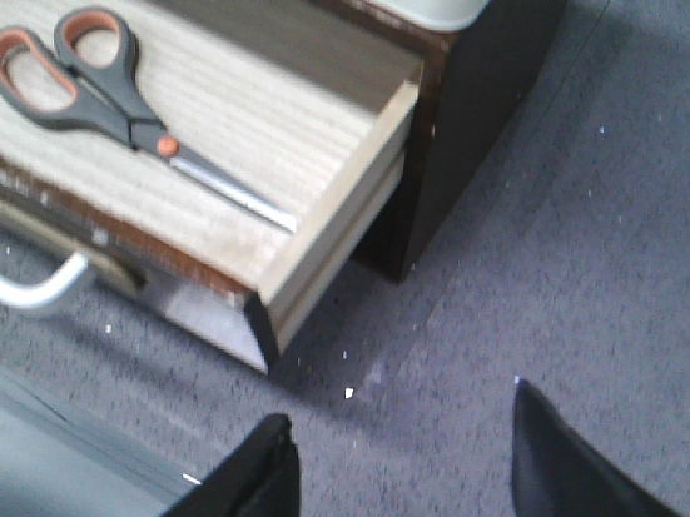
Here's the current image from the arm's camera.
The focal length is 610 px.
[request] Would the white handle seen at (40, 299) have a bigger row number than the scissors seen at (109, 107) in an image array where row 0 is the top?
[reply] Yes.
[request] A stop to keep the scissors seen at (109, 107) from being shoved away by the gripper should go on which side of the scissors seen at (109, 107), right or left, in the camera's view?
[reply] Left.
